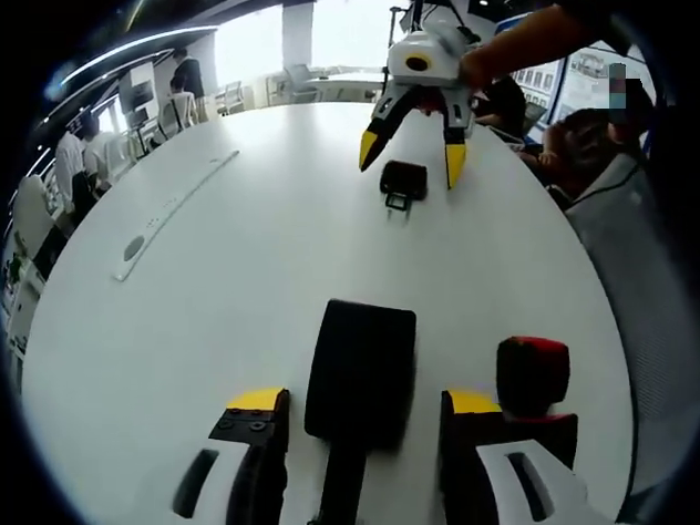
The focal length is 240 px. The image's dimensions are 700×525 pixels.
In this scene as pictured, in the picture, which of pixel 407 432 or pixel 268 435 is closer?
pixel 268 435

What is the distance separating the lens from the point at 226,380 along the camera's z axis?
13.1 cm

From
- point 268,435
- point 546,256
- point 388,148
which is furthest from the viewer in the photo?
point 388,148

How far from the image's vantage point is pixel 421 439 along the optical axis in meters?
0.105

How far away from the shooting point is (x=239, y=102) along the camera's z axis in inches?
119.48

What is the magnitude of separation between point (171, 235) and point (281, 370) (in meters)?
0.238

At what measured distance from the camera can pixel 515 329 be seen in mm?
148

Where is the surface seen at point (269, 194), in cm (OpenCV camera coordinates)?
(-10.0, -8.6, 27.3)

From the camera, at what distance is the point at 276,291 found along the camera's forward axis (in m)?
0.179

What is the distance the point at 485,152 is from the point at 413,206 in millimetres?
314

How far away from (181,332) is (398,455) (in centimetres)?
18.7

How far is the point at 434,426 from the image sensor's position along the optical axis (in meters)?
0.109

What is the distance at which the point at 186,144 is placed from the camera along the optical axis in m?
0.541

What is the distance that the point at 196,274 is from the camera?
0.194 m

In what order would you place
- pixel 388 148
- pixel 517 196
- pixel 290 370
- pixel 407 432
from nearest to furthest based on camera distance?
pixel 407 432 → pixel 290 370 → pixel 517 196 → pixel 388 148

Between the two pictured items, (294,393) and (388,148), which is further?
(388,148)

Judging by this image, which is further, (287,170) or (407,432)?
(287,170)

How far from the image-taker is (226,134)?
1.698ft

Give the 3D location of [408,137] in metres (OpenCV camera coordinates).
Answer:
(0.111, -0.249, 0.409)

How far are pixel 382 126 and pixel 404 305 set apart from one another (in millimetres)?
196

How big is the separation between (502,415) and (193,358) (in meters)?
0.198

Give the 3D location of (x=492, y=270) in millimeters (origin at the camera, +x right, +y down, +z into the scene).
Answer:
(131, 6, 188)

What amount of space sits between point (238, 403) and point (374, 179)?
0.912 ft
